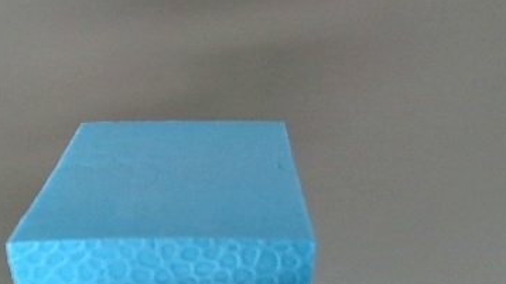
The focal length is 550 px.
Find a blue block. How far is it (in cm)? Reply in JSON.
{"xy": [161, 250], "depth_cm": 10.7}
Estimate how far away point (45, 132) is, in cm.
37.9
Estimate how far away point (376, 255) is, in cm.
43.3
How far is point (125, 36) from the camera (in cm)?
35.3
